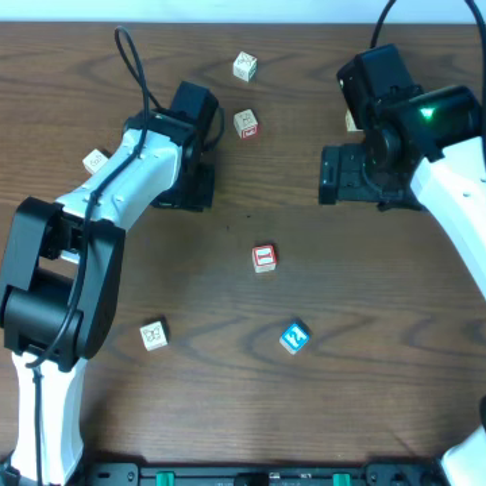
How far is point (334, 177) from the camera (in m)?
0.71
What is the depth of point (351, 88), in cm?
59.7
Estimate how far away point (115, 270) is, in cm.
53.5
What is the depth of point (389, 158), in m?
0.52
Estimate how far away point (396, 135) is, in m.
0.51
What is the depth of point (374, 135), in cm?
52.8
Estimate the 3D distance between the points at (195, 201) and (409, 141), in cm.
41.5
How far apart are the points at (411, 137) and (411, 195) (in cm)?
19.4
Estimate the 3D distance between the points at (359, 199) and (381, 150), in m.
0.16
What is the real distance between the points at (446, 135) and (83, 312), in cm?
33.1
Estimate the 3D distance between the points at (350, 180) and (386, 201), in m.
0.05
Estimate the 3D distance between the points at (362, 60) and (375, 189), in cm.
14.1
